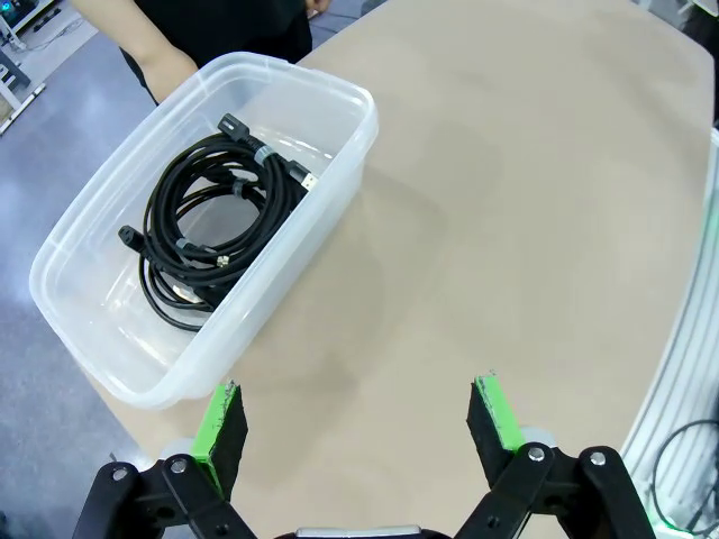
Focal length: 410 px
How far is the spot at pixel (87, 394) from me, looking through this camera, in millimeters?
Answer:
approximately 1259 millimeters
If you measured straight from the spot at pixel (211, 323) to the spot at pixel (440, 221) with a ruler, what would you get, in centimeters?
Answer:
approximately 25.8 centimeters
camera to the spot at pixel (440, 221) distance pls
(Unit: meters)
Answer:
approximately 0.419 meters
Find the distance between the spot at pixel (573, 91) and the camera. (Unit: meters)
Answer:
approximately 0.493 meters
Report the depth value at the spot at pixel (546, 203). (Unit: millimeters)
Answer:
approximately 422 millimeters
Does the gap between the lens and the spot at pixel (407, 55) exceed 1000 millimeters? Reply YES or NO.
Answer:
NO
